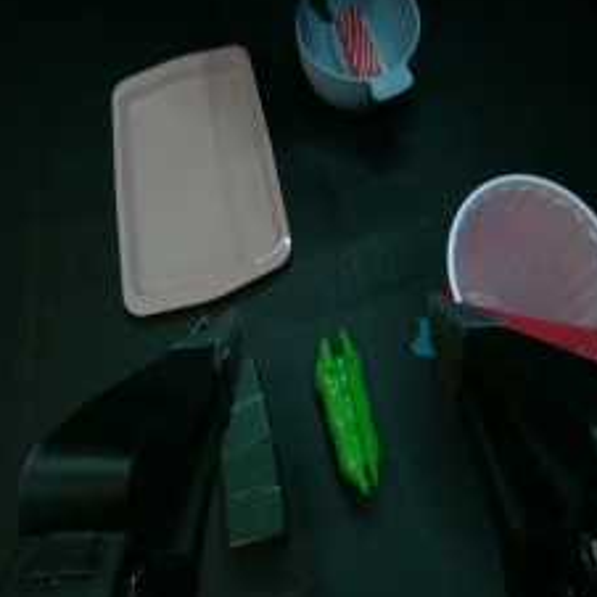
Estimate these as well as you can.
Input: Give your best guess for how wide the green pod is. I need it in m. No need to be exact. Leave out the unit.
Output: 0.03
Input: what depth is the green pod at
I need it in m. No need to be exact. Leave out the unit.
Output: 0.30
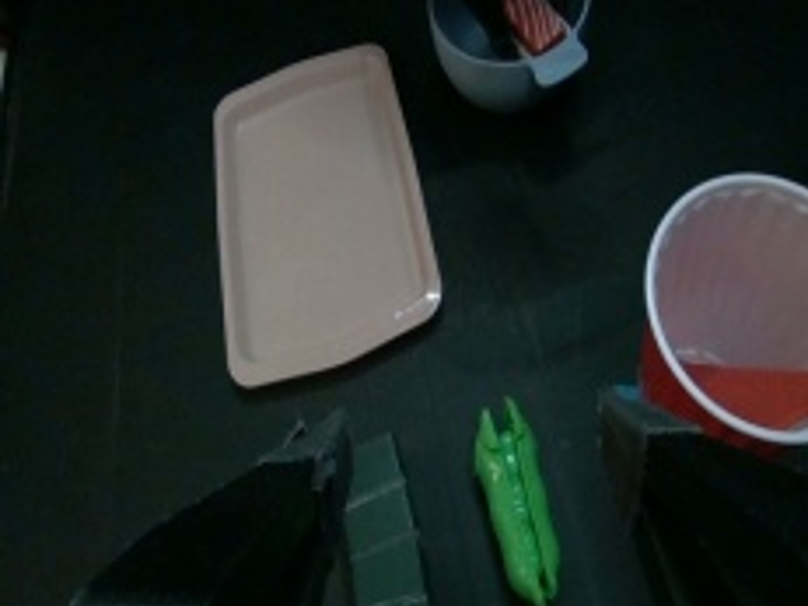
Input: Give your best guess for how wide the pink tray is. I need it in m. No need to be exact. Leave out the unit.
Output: 0.15
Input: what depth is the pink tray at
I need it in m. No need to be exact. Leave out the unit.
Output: 0.42
